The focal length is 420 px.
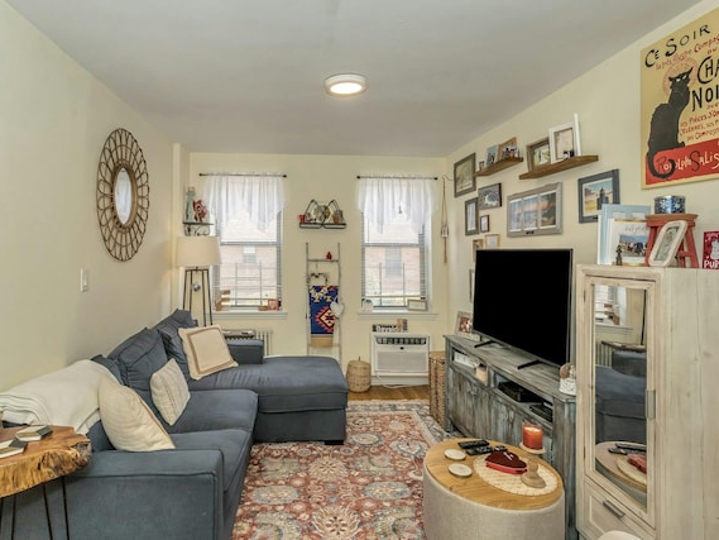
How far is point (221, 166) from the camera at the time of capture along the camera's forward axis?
456 cm

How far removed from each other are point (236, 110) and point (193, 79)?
582 millimetres

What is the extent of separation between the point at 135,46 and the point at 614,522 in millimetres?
3165

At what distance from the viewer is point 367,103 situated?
3027 millimetres

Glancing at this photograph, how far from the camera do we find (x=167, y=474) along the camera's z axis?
1.61 meters

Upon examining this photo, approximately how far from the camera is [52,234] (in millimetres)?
2187

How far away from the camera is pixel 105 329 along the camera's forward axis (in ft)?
9.12

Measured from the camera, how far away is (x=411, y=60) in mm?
2369

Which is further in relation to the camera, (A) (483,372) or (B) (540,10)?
(A) (483,372)

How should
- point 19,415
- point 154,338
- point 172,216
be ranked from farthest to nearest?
point 172,216
point 154,338
point 19,415

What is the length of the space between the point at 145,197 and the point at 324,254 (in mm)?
1906

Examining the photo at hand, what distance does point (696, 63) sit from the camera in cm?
187

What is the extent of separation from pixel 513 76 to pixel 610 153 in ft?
2.46

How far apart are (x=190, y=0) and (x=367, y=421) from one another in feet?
10.4

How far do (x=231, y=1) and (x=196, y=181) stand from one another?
3016 millimetres

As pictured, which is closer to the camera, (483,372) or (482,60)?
(482,60)

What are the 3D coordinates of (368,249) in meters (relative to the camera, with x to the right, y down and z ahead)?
(0.10, -0.23, 4.82)

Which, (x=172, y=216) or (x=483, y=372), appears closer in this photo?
(x=483, y=372)

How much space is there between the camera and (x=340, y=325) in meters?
4.72

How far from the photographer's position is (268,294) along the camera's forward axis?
4.71 m

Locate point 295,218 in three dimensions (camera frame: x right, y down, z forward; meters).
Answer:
(-0.72, -0.58, 4.66)

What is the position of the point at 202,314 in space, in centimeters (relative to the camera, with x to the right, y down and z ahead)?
(-169, 48, 450)

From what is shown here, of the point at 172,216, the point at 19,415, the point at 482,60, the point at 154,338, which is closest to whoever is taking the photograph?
the point at 19,415
